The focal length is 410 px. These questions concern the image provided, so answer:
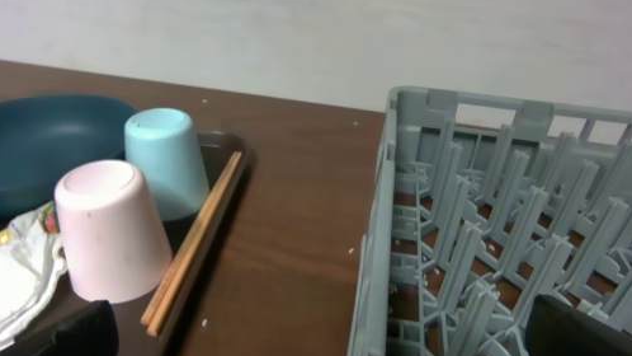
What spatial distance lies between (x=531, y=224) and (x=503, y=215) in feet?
0.220

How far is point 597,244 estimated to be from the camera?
0.318m

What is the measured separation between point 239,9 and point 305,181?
0.294 m

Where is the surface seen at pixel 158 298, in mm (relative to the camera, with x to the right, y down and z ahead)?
(-114, 86, 295)

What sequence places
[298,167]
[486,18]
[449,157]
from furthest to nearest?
1. [486,18]
2. [298,167]
3. [449,157]

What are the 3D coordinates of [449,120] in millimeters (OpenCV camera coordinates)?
(139, -60, 426)

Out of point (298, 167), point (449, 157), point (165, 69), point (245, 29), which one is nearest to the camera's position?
point (449, 157)

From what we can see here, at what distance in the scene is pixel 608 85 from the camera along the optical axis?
0.523 meters

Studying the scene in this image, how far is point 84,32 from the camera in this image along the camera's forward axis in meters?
0.665

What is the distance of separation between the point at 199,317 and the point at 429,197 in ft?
0.855

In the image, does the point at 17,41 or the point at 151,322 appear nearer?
the point at 151,322

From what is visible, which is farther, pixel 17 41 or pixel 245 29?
pixel 17 41

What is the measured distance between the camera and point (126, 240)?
278mm

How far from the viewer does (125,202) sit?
0.887ft

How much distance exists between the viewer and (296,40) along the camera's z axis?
0.590 meters

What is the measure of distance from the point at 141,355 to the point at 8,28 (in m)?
0.697

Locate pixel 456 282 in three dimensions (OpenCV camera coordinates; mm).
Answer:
(100, 75, 292)

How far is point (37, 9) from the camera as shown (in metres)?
0.664

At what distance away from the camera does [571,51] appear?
513 millimetres

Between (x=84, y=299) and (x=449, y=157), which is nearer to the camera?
(x=84, y=299)

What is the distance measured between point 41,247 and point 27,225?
3.3 centimetres

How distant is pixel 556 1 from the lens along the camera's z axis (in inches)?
19.34

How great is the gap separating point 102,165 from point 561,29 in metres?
0.531
